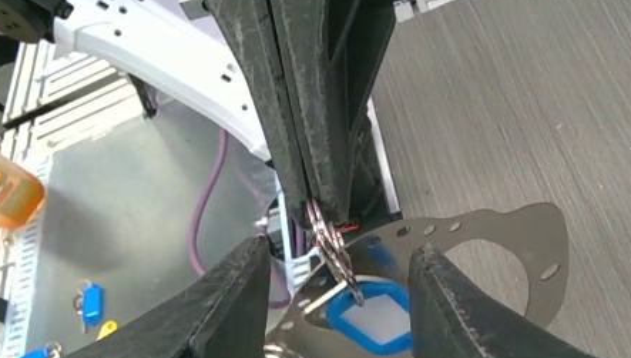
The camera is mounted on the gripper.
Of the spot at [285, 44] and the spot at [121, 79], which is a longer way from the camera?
That would be the spot at [121, 79].
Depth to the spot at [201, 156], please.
I'd estimate 75.5 cm.
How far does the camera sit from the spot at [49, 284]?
75.6 cm.
